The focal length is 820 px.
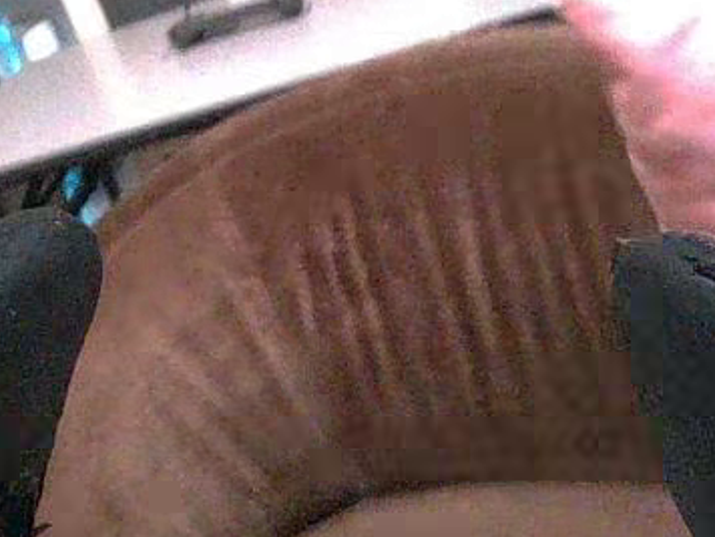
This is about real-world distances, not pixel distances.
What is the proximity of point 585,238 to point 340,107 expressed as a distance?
24.3 centimetres

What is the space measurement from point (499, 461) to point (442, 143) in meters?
0.285

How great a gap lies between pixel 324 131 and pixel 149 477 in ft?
1.088

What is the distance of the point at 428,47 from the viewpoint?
76.8cm

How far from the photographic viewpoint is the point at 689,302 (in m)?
0.086

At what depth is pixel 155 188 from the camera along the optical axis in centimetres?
75.4

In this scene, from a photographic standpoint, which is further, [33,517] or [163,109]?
[163,109]

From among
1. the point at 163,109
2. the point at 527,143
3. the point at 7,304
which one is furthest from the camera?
the point at 163,109

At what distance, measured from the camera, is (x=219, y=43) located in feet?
3.521

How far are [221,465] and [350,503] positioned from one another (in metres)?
0.140

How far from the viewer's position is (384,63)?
768 millimetres

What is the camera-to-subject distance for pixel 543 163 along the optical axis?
0.677 meters

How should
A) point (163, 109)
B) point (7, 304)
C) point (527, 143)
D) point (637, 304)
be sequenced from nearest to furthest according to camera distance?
point (7, 304)
point (637, 304)
point (527, 143)
point (163, 109)

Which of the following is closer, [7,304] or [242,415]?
[7,304]

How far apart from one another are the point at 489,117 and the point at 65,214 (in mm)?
632

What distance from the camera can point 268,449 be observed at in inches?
29.23

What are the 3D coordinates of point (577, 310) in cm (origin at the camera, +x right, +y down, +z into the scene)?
(17.5, 3.2, 68.1)

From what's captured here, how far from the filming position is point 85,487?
645 millimetres

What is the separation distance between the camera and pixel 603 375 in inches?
27.15

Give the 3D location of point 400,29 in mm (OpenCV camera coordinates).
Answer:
(47, -262, 887)

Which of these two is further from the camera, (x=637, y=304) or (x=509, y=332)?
(x=509, y=332)

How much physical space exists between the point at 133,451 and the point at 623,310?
0.625 meters

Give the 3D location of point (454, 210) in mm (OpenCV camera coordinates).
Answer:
(81, -50, 701)
